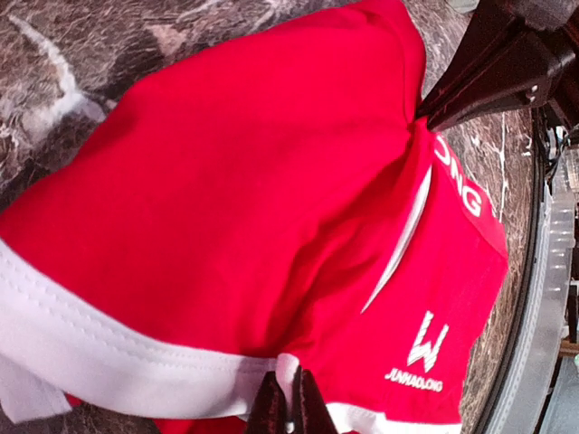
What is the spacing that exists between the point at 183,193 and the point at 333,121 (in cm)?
6.8

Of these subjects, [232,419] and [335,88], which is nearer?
[232,419]

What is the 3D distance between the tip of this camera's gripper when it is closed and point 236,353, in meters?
0.020

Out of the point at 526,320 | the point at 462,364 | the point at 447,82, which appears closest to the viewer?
the point at 447,82

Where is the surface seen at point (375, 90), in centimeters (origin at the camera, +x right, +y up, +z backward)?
(4.5, 6.1, -13.6)

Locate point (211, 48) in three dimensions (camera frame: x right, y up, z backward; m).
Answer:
(-0.024, 0.058, -0.093)

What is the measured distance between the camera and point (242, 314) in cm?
9.6

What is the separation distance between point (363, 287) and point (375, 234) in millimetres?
22

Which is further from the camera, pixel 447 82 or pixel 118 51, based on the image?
pixel 447 82

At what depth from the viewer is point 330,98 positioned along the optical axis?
0.397 ft

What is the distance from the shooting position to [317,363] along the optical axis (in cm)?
10.7

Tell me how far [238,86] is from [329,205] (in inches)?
2.15

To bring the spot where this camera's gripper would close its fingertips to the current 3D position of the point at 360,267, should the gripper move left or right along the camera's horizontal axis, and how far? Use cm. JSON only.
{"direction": "right", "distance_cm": 2.8}

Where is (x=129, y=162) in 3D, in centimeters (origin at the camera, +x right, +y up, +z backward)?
(-4.3, 1.6, -8.0)

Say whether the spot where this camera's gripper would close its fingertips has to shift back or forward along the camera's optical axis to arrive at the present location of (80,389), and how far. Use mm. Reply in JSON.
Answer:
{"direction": "back", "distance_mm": 29}

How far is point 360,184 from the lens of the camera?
12.6cm

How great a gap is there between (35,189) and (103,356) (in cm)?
4.9

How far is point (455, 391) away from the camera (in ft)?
0.542

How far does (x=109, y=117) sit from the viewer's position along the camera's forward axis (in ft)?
0.257

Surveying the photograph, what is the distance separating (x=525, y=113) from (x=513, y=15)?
0.367 metres

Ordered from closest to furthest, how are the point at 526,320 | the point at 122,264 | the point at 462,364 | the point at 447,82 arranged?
the point at 122,264
the point at 447,82
the point at 462,364
the point at 526,320

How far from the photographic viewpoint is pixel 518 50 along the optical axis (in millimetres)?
92

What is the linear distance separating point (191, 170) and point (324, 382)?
9.5 centimetres

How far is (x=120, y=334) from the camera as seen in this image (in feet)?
0.241

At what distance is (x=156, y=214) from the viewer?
0.085m

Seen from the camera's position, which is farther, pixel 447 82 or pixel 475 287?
pixel 475 287

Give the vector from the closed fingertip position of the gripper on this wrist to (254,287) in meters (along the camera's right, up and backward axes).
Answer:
(-0.011, 0.032, -0.007)
